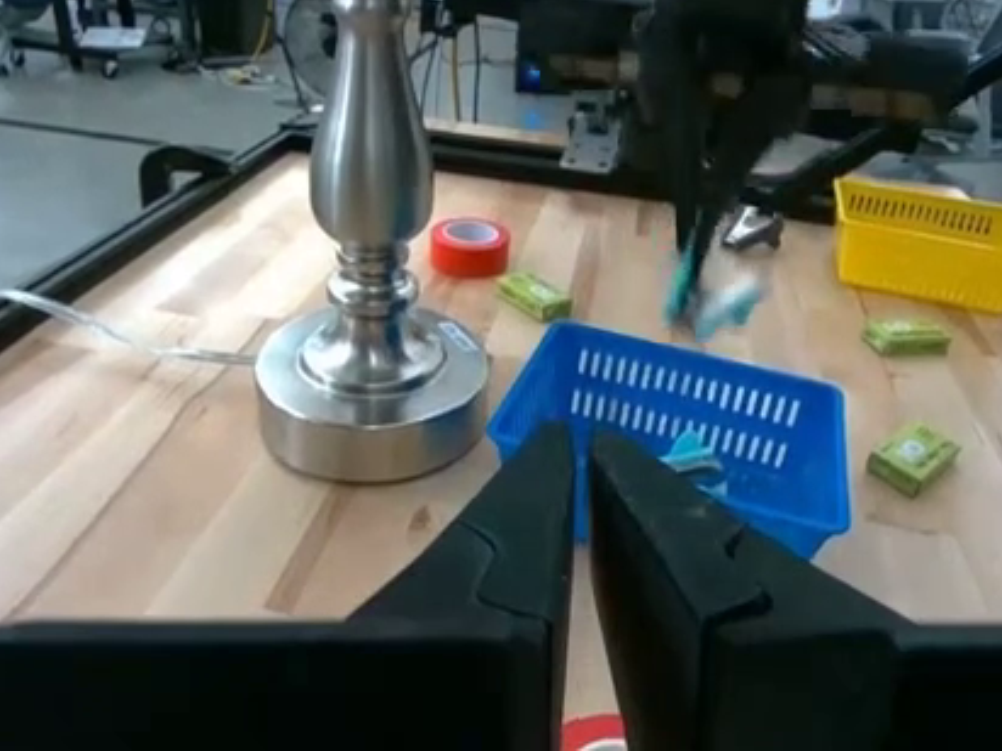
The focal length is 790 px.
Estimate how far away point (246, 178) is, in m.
0.722
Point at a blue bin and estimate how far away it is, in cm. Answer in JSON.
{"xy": [616, 382], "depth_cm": 43.3}
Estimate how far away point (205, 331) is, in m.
0.496
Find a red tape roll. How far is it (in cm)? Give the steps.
Location: (470, 241)
Edge pixels: (431, 249), (507, 249)
Size in pixels = 507 - 431 = 76 px
Physical size: about 5.8 cm
Depth = focal length * physical size / size in pixels = 790 * 5.8 / 76 = 60.3 cm
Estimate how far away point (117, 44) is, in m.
3.638
